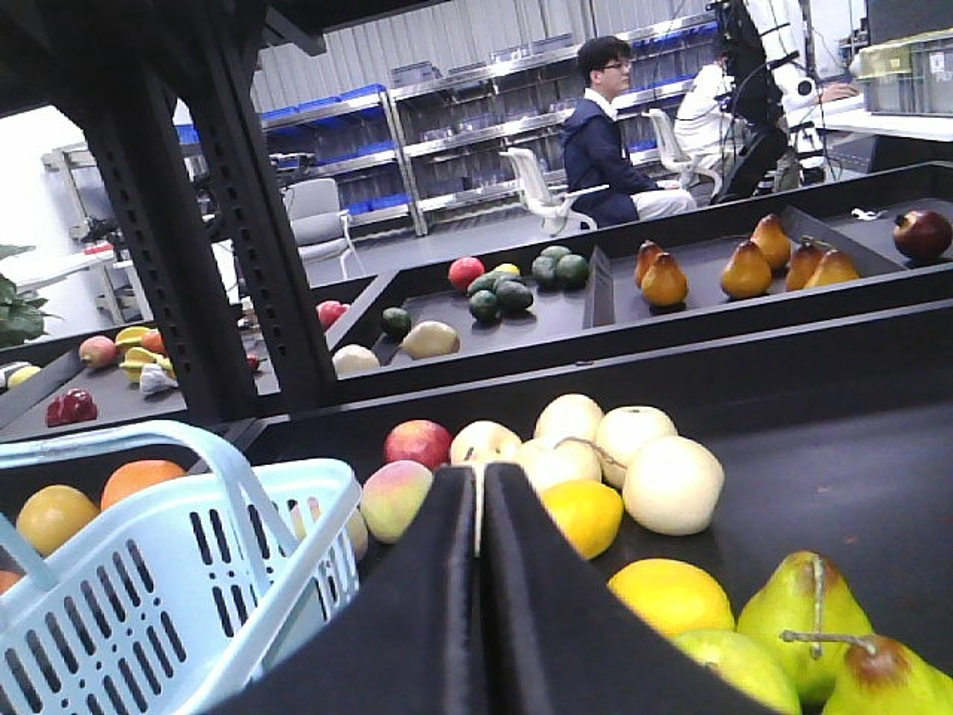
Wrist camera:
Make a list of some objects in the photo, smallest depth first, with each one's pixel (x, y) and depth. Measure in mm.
green pear: [806, 592]; 417 mm
light blue plastic basket: [180, 593]; 574 mm
red apple: [426, 443]; 776 mm
orange fruit: [136, 475]; 808 mm
orange fruit: [51, 516]; 808 mm
brown pear: [834, 265]; 987 mm
brown pear: [807, 255]; 1040 mm
red apple: [923, 236]; 1106 mm
brown pear: [748, 273]; 1146 mm
brown pear: [664, 283]; 1183 mm
brown pear: [769, 234]; 1243 mm
brown pear: [648, 250]; 1261 mm
green avocado: [512, 297]; 1349 mm
red apple: [465, 270]; 1575 mm
red apple: [99, 352]; 1696 mm

